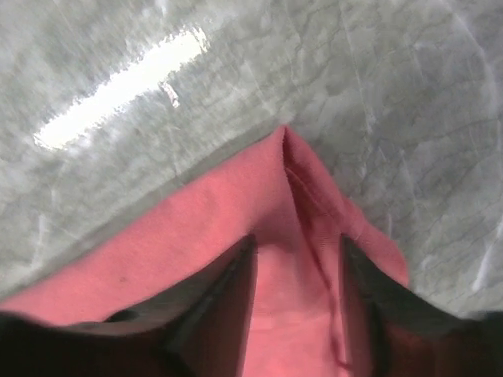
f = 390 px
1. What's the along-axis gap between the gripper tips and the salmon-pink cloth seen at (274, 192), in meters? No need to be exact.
0.02
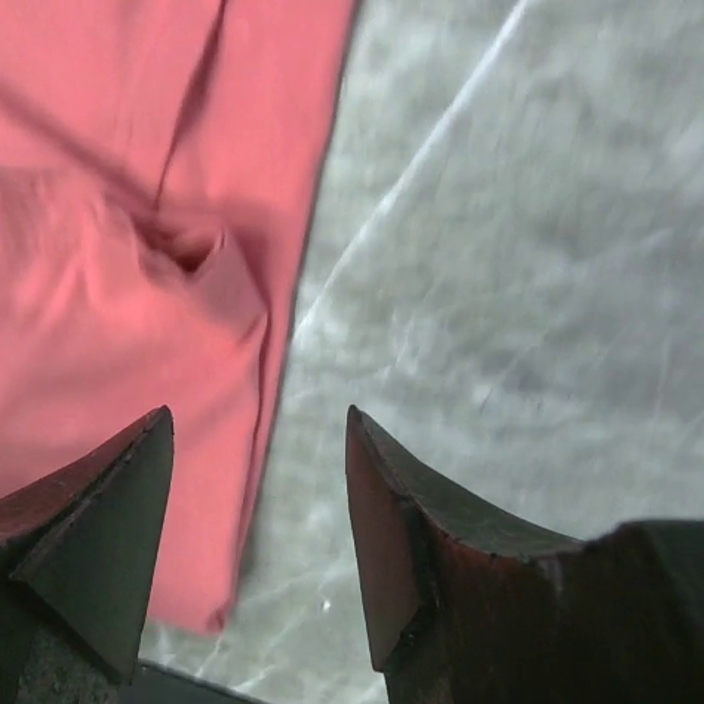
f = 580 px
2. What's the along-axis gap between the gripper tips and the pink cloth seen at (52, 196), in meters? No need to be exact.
0.12
